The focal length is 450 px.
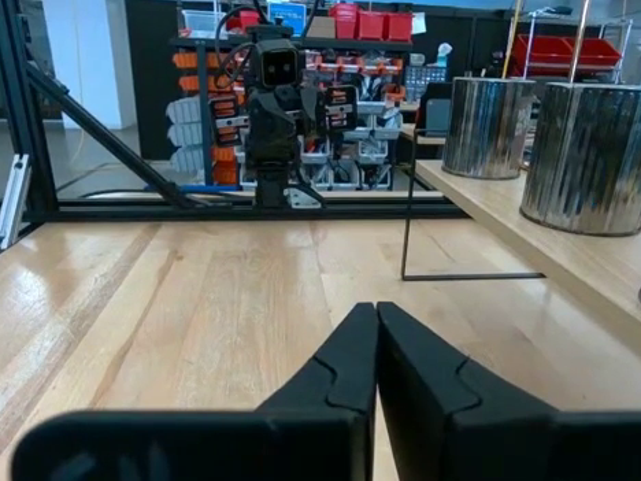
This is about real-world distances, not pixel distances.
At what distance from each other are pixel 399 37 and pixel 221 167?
130.1 centimetres

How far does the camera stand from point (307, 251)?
24.79 inches

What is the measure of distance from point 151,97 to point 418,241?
363.6 cm

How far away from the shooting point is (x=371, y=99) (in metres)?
2.405

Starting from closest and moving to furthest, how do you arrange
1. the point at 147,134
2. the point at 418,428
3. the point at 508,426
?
1. the point at 508,426
2. the point at 418,428
3. the point at 147,134

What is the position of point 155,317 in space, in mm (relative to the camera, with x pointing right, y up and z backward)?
(-169, -79, -460)

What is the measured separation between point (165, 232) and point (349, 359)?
65.9 cm

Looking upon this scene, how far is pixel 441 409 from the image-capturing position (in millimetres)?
59

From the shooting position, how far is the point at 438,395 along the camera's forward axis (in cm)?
6.2

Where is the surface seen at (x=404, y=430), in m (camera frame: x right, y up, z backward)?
(0.015, -0.034, -0.078)

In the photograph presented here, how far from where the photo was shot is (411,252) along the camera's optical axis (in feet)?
2.077

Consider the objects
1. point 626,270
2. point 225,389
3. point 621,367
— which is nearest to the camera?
point 626,270

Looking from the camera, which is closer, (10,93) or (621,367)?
(621,367)

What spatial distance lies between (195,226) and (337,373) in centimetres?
67.9

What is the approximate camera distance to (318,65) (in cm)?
232.3

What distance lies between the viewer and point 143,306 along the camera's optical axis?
0.477 meters

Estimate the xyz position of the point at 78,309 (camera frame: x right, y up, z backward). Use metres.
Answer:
(-0.254, -0.072, -0.472)

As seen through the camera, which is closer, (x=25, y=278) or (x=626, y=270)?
(x=626, y=270)

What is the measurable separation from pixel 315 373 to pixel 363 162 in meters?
2.431

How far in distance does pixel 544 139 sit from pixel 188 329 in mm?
350

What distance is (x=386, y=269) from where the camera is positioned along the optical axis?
1.906ft

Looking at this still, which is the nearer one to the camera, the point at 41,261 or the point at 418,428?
the point at 418,428

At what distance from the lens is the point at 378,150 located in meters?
2.408
